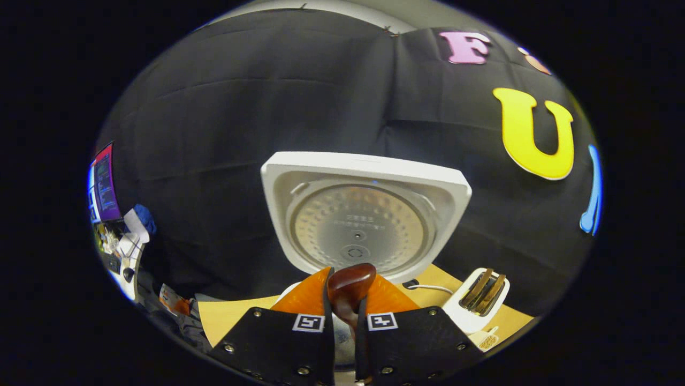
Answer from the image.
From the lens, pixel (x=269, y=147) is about 0.602 meters away.
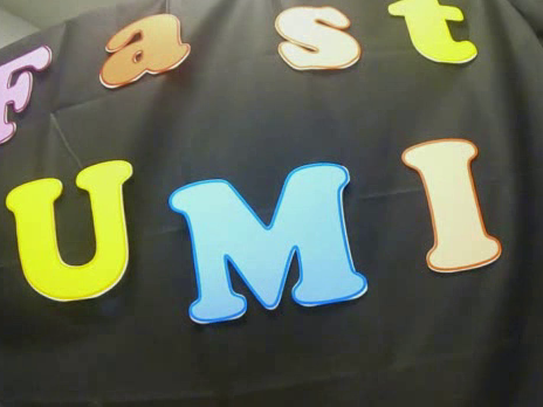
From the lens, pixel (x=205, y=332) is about 0.710 meters away.
